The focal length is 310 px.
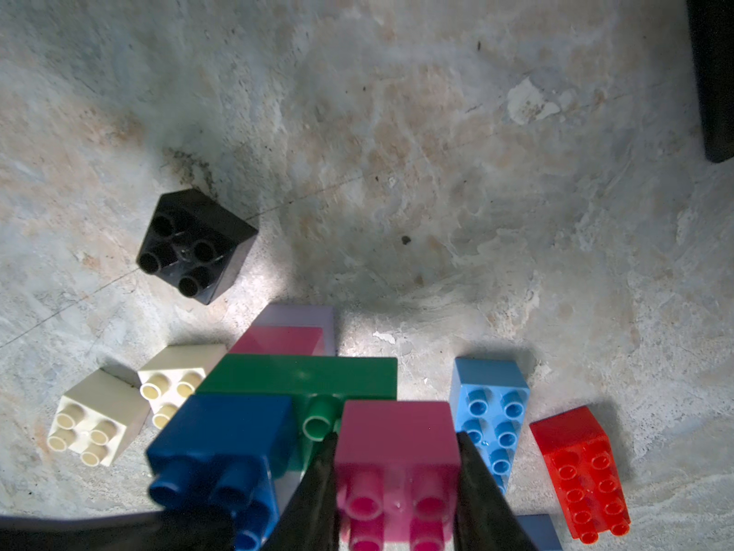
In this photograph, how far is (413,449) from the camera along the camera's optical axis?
76 millimetres

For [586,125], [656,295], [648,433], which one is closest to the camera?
[586,125]

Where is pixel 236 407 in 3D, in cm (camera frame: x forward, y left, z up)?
(9.4, 3.8, -3.6)

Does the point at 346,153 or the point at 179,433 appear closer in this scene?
the point at 179,433

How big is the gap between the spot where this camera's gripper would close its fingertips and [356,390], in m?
0.02

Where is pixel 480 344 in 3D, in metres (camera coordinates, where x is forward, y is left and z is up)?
(0.149, -0.057, -0.032)

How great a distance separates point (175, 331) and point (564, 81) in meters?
0.20

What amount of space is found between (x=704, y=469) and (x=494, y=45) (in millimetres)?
243

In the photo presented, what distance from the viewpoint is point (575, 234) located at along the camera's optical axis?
0.13 m

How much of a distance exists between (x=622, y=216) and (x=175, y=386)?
21.0cm

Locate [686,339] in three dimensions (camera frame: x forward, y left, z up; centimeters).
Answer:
(14.0, -15.8, -2.9)

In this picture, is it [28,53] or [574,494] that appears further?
[574,494]

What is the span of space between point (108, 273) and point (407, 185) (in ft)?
0.47

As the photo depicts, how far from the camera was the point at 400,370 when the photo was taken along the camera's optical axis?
0.16 meters

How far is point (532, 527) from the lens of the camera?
0.18 metres

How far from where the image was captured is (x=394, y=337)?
152 millimetres

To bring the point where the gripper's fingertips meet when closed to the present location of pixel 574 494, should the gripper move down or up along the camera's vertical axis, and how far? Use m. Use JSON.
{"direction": "down", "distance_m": 0.054}

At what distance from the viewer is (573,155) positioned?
11.7 centimetres

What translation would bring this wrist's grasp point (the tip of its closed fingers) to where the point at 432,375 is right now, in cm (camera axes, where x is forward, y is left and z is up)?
(6.2, -2.6, 0.2)

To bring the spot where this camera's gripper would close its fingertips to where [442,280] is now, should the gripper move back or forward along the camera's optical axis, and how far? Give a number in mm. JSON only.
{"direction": "forward", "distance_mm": 45}

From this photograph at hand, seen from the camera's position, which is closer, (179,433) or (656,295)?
(179,433)

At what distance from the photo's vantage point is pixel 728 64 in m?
0.10

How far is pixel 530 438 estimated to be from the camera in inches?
6.54

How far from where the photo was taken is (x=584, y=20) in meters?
0.10

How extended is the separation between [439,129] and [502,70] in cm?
2.9

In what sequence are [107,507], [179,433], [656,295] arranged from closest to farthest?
[179,433]
[656,295]
[107,507]

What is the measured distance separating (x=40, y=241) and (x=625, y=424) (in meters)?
0.30
